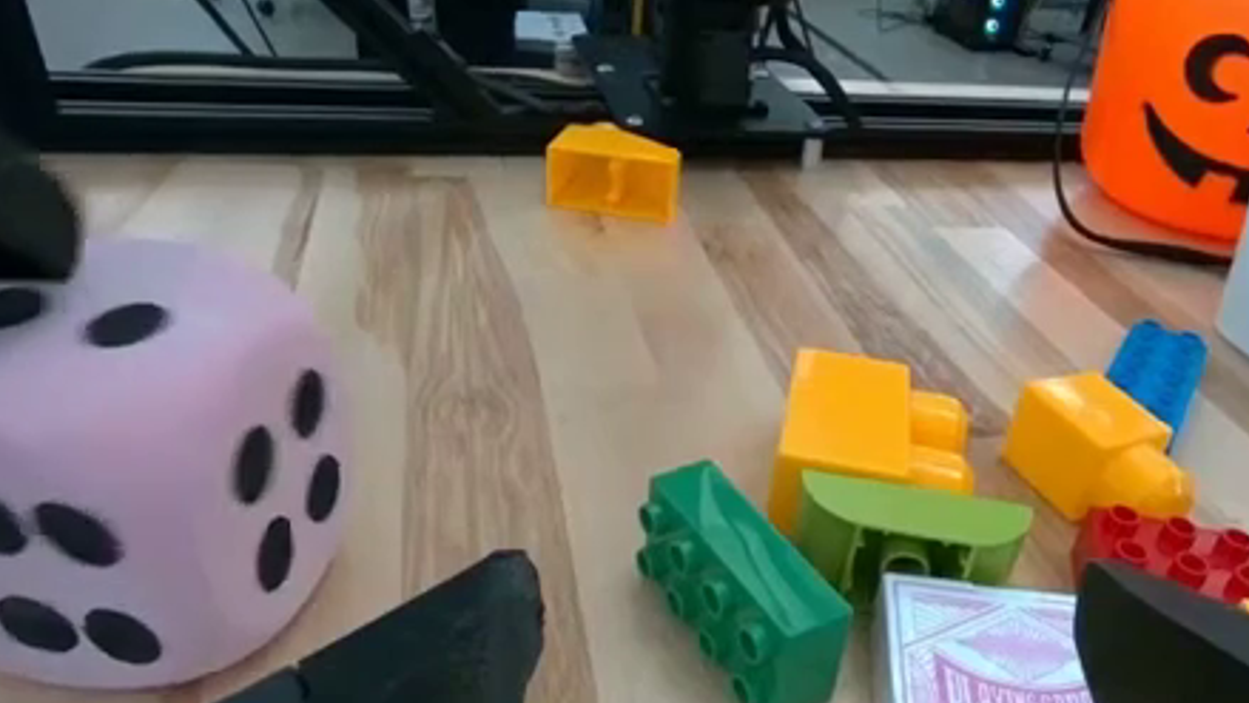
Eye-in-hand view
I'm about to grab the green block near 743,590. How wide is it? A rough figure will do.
3 centimeters or so.
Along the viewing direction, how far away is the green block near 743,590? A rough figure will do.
Roughly 22 centimeters.
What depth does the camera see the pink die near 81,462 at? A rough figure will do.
17 centimeters.
